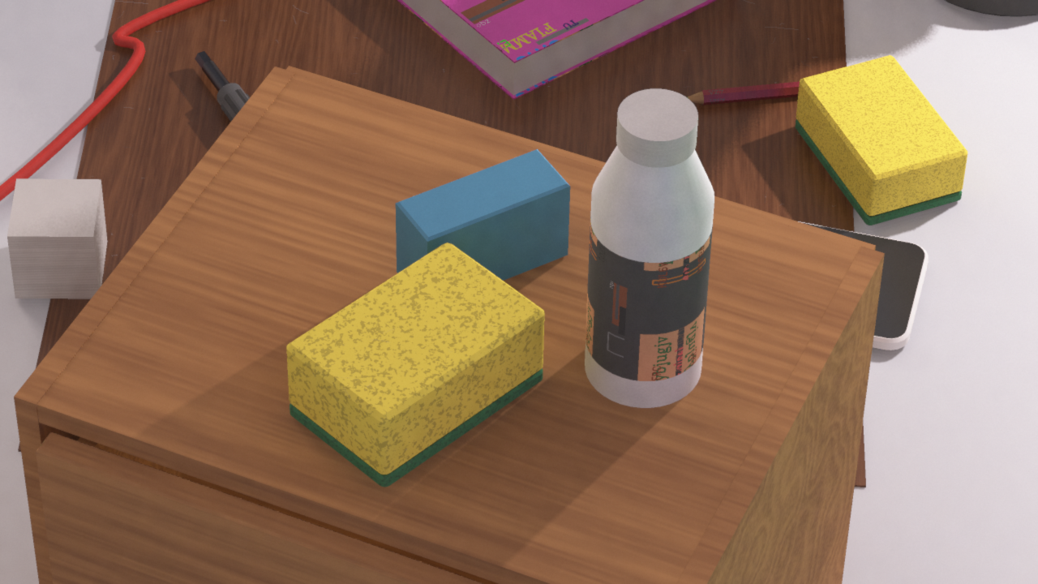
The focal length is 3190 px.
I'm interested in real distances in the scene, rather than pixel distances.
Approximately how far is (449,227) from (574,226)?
0.080 metres

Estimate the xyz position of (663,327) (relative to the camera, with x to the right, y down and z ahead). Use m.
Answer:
(0.056, 0.014, 1.231)

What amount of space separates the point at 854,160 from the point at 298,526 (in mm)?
554

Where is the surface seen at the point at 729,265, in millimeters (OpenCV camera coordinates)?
(87, -11, 1321)

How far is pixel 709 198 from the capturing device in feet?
3.964

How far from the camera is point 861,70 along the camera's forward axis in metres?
1.736

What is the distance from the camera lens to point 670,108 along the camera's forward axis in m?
1.189

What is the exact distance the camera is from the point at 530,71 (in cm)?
176.8

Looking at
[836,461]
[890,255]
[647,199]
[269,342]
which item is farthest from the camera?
[890,255]

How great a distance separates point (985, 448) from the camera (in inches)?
62.38

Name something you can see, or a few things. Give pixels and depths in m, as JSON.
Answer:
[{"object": "block", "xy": [491, 217], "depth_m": 1.283}]

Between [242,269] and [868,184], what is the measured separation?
1.555 ft

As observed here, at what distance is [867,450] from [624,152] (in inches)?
17.19

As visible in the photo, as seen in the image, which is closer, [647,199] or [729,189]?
[647,199]

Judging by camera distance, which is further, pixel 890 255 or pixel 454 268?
pixel 890 255

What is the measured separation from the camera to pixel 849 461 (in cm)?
139.6

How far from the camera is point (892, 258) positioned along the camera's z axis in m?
1.669

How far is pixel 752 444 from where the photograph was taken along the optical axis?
1.248 meters
